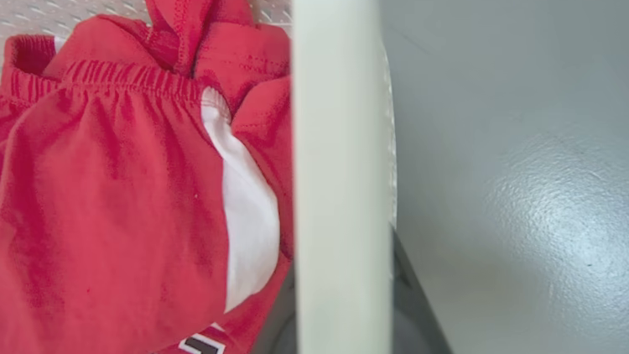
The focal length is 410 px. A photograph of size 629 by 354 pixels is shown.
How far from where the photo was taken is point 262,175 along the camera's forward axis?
153 mm

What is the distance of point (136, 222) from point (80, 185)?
2.4 cm

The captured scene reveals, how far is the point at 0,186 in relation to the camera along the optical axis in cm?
14.1

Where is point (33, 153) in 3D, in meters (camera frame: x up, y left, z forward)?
(0.008, 0.099, 0.148)

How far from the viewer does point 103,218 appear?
14.0cm

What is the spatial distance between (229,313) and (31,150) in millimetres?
91

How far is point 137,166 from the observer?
0.484ft

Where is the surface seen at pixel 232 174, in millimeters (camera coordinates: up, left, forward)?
(1, 29, 149)

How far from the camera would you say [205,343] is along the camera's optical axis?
0.530 feet

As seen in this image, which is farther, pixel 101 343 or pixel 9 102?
pixel 9 102

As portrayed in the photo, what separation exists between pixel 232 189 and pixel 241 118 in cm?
2.8

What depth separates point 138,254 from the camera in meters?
0.14

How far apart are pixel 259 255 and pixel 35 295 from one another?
75 mm

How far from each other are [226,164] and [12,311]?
8.7 centimetres

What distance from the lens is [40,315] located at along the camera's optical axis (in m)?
0.14

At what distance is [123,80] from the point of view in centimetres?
15.9

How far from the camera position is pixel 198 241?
0.468ft

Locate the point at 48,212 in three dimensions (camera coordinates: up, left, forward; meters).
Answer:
(-0.012, 0.091, 0.143)

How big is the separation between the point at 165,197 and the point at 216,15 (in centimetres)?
7.6
